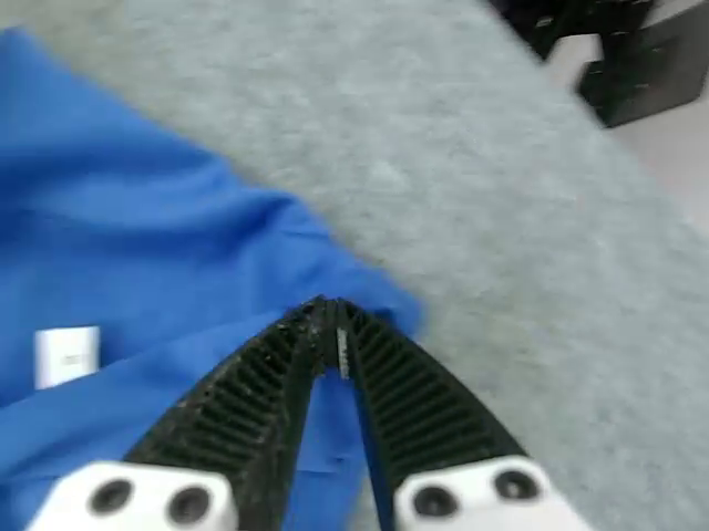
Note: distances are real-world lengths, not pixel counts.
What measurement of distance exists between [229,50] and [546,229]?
0.589 feet

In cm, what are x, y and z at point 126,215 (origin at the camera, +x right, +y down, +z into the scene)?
(-8.2, -1.6, 18.7)

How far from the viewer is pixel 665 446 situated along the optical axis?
0.29m

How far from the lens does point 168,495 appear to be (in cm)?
7.3

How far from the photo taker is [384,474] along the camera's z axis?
83mm

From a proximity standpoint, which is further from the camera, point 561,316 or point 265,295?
point 561,316

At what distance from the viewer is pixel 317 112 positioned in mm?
226

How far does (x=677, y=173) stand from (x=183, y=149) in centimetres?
90.6

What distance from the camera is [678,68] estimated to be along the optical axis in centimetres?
96.1

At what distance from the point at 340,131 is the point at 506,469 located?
0.18m

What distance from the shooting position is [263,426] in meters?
0.09

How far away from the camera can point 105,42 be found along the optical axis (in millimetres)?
195

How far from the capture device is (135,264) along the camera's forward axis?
0.19m

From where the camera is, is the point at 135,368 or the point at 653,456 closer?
the point at 135,368

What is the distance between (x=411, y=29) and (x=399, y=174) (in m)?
0.07

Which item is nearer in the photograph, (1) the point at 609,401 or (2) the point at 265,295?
(2) the point at 265,295

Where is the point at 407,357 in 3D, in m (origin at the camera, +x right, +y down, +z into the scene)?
(0.013, 0.022, 0.109)

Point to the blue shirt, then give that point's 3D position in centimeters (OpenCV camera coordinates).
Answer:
(132, 267), at (-8.2, 0.3, 19.1)
